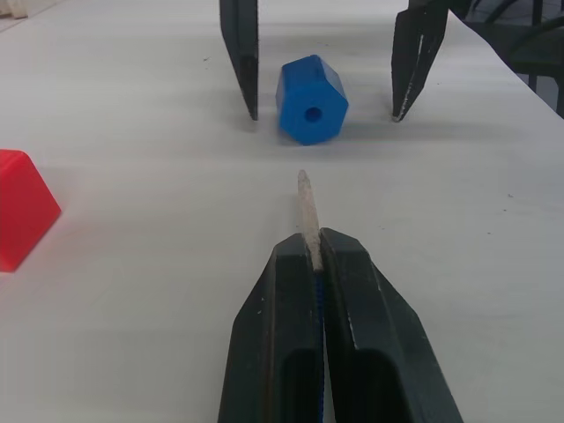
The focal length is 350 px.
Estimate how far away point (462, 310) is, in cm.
10.1
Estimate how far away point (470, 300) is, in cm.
10.3
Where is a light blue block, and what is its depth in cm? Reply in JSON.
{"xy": [312, 103], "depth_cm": 15.4}
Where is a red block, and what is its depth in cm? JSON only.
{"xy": [30, 211], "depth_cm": 11.9}
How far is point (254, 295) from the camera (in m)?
0.07
